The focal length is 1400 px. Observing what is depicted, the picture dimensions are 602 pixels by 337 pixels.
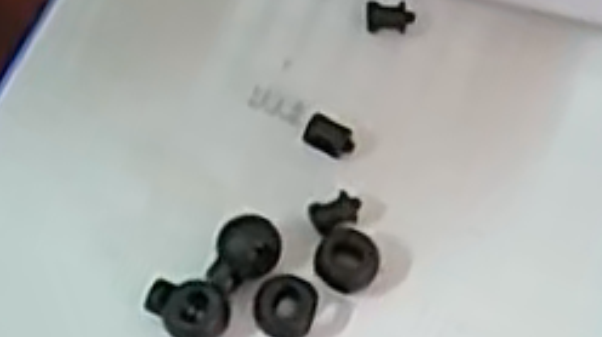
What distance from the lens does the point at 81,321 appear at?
0.391 m

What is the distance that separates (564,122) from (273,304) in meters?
0.102

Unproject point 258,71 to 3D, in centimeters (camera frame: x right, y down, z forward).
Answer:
(-1.3, -2.9, 42.0)

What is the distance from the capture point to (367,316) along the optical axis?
0.389 m

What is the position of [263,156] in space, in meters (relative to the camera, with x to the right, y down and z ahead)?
(-0.011, -0.004, 0.408)

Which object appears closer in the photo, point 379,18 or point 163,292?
point 163,292

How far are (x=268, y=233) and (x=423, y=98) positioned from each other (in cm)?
6.6

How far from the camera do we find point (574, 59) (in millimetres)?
416

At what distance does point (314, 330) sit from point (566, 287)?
71mm

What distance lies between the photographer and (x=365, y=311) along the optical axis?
390mm

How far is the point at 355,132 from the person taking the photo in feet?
1.344

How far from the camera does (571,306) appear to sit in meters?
0.382

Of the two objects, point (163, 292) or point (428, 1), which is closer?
point (163, 292)

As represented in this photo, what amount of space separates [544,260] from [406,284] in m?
0.040

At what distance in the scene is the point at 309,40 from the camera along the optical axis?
1.394 feet

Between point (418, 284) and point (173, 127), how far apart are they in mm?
86

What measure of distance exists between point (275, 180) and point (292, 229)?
0.058ft

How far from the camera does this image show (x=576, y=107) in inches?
16.07

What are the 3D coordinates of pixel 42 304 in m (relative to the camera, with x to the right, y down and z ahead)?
(-0.071, 0.037, 0.393)

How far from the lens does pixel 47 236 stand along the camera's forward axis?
401 millimetres
